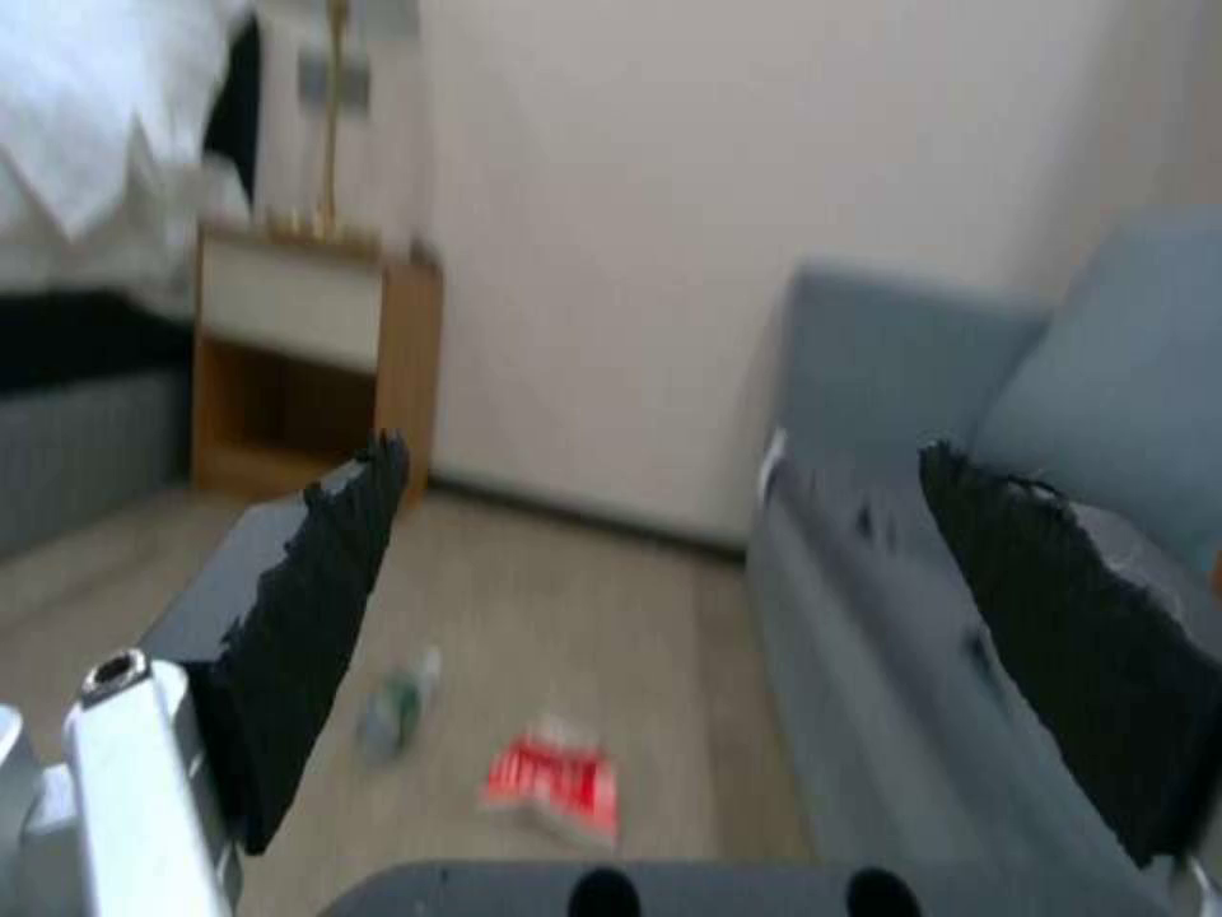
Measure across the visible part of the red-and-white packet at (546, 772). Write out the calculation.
Real size ≈ 15.4 cm
Opposite edges: (496, 755), (616, 796)
Size in pixels = sqrt((616 - 496)^2 + (796 - 755)^2) = 127 px
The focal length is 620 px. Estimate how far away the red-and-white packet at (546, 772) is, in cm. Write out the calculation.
Distance = focal length * real size / size in pixels = 620 * 15.4 / 127 = 75.2 cm
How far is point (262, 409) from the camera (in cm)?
148.3
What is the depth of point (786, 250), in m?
1.469
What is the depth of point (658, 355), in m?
1.530
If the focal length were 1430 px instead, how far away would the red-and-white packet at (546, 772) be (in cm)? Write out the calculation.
Distance = focal length * real size / size in pixels = 1430 * 15.4 / 127 = 173.4 cm
